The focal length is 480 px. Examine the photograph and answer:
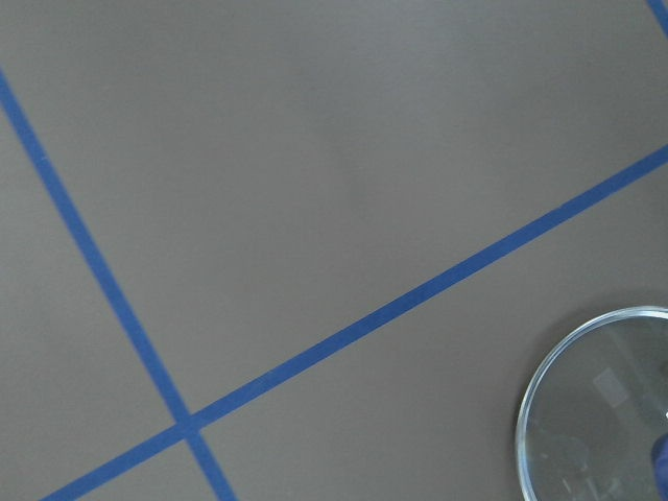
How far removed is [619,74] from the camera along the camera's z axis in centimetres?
33.7

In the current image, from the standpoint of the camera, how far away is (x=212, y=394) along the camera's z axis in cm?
30.4

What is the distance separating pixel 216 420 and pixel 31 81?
24.7cm

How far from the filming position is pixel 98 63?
0.314 meters

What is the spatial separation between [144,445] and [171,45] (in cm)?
25.6

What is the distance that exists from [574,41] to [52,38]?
1.153 feet

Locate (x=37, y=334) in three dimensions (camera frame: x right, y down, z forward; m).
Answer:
(-0.184, 0.051, 0.300)

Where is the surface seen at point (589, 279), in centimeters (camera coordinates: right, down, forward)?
(17.2, 1.8, 32.6)

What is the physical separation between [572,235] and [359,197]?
14.6cm

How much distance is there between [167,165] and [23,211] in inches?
3.69

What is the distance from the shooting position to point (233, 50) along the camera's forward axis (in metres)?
0.320

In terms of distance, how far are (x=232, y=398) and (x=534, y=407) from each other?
0.645 ft

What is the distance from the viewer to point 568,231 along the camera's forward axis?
327 mm

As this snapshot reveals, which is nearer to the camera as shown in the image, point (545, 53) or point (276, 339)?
point (276, 339)

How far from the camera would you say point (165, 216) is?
0.310m

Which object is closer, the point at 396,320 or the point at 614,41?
the point at 396,320

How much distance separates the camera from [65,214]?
1.003 ft

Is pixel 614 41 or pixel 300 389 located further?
pixel 614 41

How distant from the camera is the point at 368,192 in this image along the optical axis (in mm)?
320

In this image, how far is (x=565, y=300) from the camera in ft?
1.062

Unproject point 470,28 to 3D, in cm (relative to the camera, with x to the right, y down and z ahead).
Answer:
(9.4, -15.4, 33.3)
